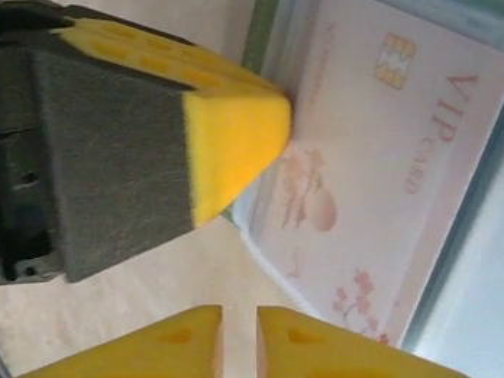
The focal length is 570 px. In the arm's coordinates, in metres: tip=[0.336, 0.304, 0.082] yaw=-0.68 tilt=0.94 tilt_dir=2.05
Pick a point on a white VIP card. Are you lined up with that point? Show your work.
White VIP card: at (400, 99)
Going straight down, the gripper lands at: (438, 254)
Offset right in the picture ≈ -0.010 m
Offset up in the picture ≈ 0.035 m
Picture right, in the arm's axes = (cos(yaw), sin(yaw)) = (cos(-0.68), sin(-0.68)) = (0.778, -0.629)
Picture up, in the arm's axes = (-sin(yaw), cos(yaw)) = (0.629, 0.778)
Move = offset right * picture right + offset up * picture up = -0.010 * (0.778, -0.629) + 0.035 * (0.629, 0.778) = (0.014, 0.034) m
Goal = tip + move = (0.336, 0.304) + (0.014, 0.034) = (0.350, 0.338) m
Distance to move = sqrt(0.014^2 + 0.034^2) = 0.037 m
Lined up (within 0.02 m)? 0.037 >= 0.02, so no
